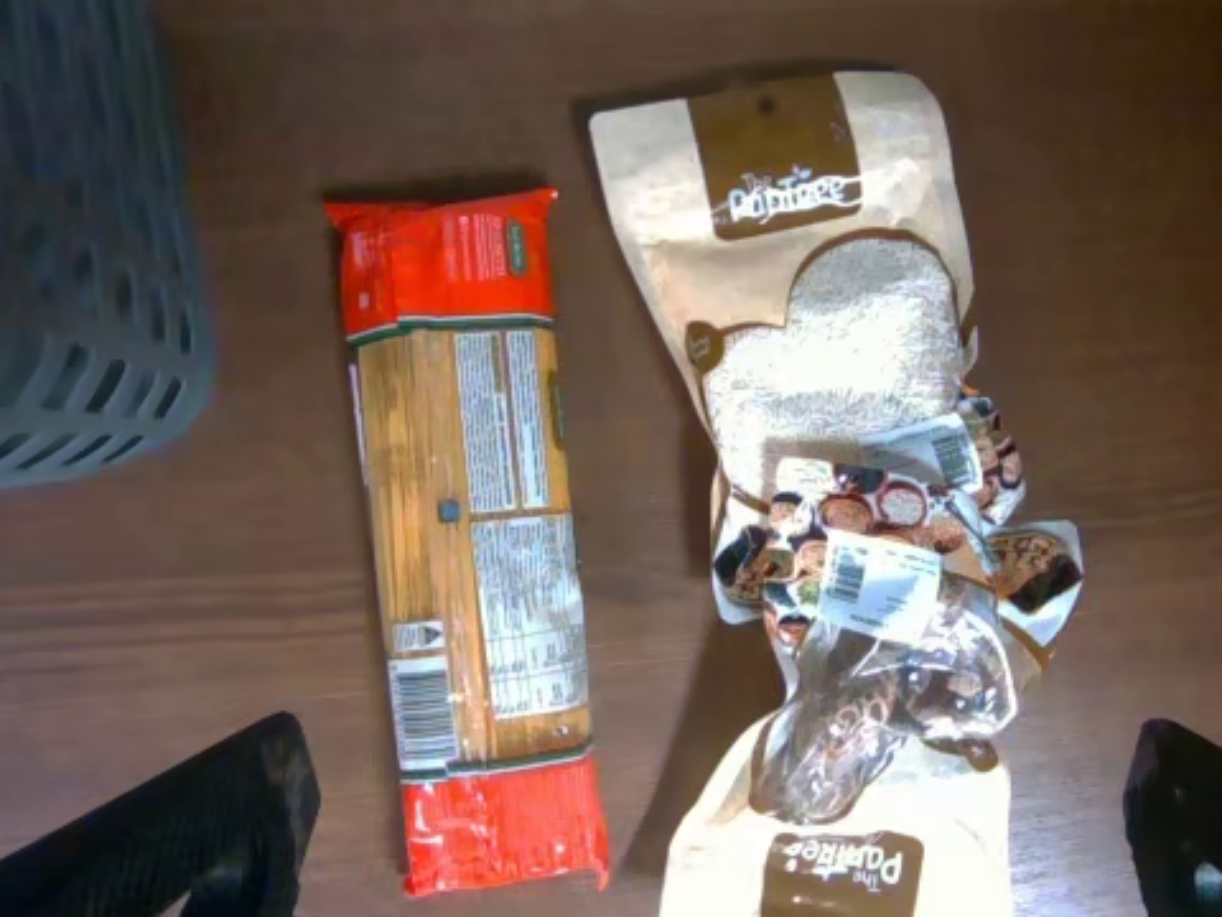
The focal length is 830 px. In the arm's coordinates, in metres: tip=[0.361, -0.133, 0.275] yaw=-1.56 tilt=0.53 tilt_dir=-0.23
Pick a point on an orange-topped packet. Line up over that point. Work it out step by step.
Orange-topped packet: at (444, 266)
Where the gripper would land: (637, 582)
Error right in the image: about -0.083 m
Error up in the image: about 0.132 m
Image right, in the arm's axes = (cos(yaw), sin(yaw)) = (cos(-1.56), sin(-1.56)) = (0.011, -1.000)
Image up, in the arm's axes = (-sin(yaw), cos(yaw)) = (1.000, 0.011)
Move = error right * image right + error up * image up = -0.083 * (0.011, -1.000) + 0.132 * (1.000, 0.011) = (0.131, 0.084) m
New position = tip + move = (0.361, -0.133) + (0.131, 0.084) = (0.492, -0.049) m
Length of the move = sqrt(0.131^2 + 0.084^2) = 0.156 m
Lined up before the move (within 0.02 m)? 0.156 >= 0.02, so no
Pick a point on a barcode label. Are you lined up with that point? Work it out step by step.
Barcode label: at (421, 709)
Where the gripper would land: (637, 582)
Error right in the image: about -0.087 m
Error up in the image: about -0.048 m
Image right, in the arm's axes = (cos(yaw), sin(yaw)) = (cos(-1.56), sin(-1.56)) = (0.011, -1.000)
Image up, in the arm's axes = (-sin(yaw), cos(yaw)) = (1.000, 0.011)
Move = error right * image right + error up * image up = -0.087 * (0.011, -1.000) + (-0.048) * (1.000, 0.011) = (-0.049, 0.086) m
New position = tip + move = (0.361, -0.133) + (-0.049, 0.086) = (0.312, -0.047) m
Length of the move = sqrt((-0.049)^2 + 0.086^2) = 0.099 m
Lined up (within 0.02 m)? 0.099 >= 0.02, so no
